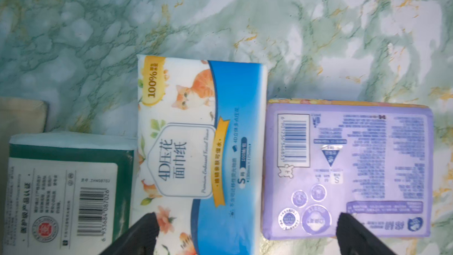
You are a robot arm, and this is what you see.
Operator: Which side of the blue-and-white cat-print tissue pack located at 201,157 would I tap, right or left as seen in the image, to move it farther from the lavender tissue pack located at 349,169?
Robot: right
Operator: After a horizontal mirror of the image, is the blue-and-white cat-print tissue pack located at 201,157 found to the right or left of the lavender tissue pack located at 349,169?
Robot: right
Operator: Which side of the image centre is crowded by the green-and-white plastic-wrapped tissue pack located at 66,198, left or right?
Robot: left
